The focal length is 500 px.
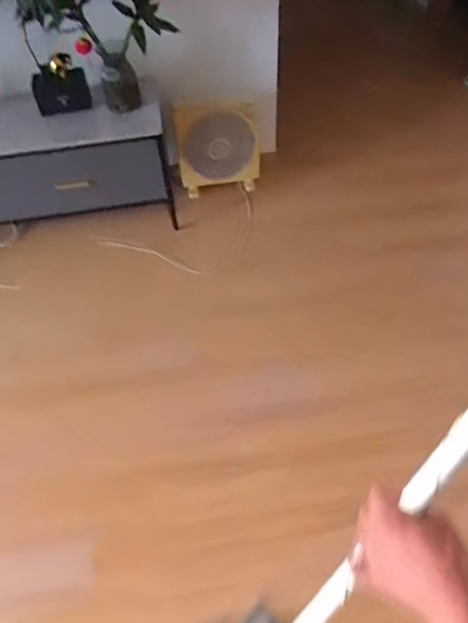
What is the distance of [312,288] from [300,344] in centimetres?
19.0

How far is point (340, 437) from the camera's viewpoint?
1.376 m

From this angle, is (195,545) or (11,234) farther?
(11,234)

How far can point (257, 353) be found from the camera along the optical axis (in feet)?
5.369

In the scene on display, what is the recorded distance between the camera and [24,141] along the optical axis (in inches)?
61.63

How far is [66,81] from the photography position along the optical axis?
149.4cm

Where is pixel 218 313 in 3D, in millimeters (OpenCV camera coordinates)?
(-49, 6, 1629)

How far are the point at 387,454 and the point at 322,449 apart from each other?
18.0cm

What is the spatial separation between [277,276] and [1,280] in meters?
0.925

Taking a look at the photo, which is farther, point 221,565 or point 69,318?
point 69,318

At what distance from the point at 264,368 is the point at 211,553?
0.601 metres

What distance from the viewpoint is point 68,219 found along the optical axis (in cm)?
170.2

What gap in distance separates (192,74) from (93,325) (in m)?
0.867

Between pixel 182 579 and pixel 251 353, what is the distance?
0.693m

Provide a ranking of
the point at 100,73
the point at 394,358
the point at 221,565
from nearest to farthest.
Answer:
the point at 221,565 < the point at 100,73 < the point at 394,358

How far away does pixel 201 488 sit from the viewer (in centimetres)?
129.9

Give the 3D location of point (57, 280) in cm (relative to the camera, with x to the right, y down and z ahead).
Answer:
(-60.1, -10.6, 169.2)

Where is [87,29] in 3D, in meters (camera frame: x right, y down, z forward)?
(-0.398, -0.764, 1.349)

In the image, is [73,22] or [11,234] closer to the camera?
[73,22]

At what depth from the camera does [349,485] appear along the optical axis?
4.257ft

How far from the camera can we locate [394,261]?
1699 millimetres

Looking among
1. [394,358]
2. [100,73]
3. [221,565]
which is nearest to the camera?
[221,565]

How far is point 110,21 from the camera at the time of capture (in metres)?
1.327
